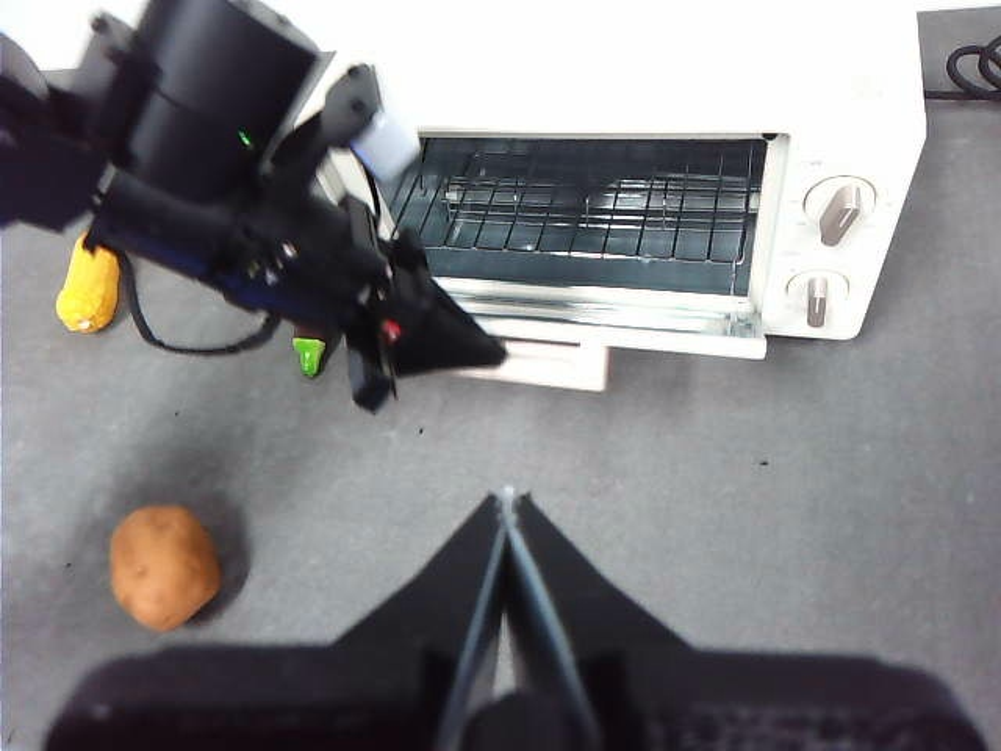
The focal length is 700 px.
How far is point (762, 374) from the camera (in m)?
0.519
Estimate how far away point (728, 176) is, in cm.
56.9
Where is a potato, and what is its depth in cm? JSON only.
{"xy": [165, 564], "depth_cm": 45.0}
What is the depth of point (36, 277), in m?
0.710
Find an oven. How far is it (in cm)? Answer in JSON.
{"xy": [657, 64], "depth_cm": 41.1}
